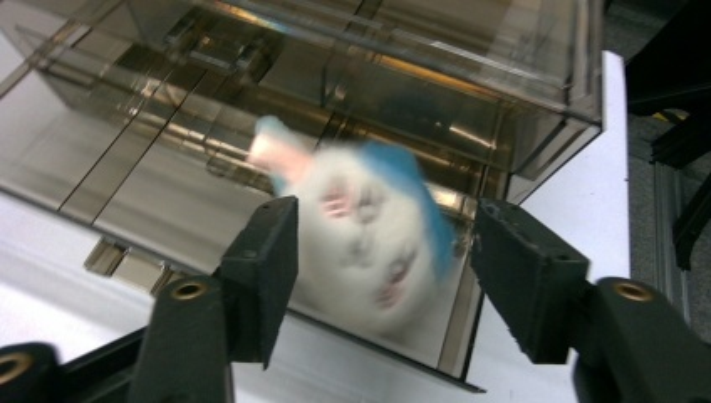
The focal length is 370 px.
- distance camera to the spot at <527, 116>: 4.2in.
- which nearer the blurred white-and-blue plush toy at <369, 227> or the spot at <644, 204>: The blurred white-and-blue plush toy at <369, 227>.
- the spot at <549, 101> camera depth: 4.0in.
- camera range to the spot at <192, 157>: 7.8in.
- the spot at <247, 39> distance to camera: 4.6in.
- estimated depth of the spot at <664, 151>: 44.3in.
